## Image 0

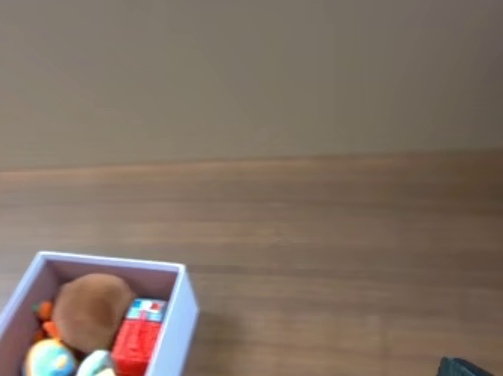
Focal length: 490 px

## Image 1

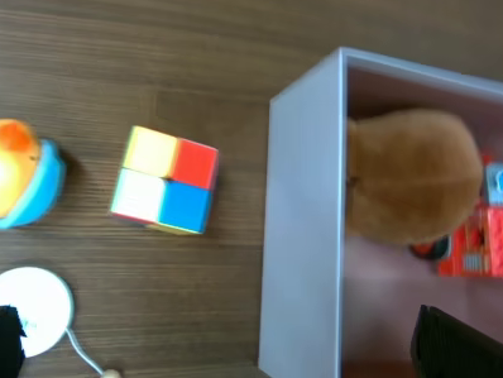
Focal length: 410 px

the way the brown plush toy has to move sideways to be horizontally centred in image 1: left.
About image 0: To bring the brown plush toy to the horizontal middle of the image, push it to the right.
